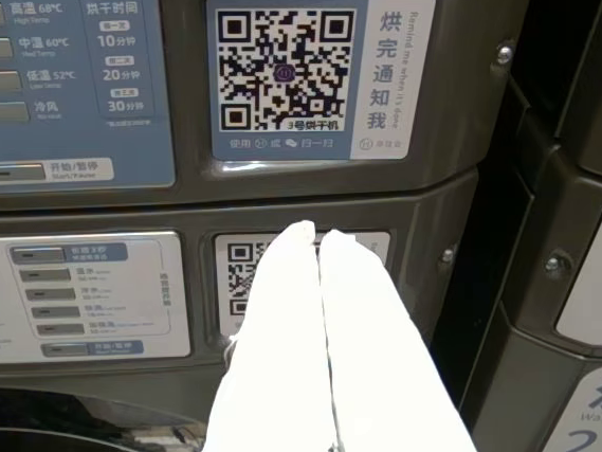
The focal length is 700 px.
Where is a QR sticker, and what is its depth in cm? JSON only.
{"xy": [283, 49], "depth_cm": 31.1}
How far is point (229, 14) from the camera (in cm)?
29.8
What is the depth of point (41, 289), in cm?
39.9
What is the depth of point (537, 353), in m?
0.483
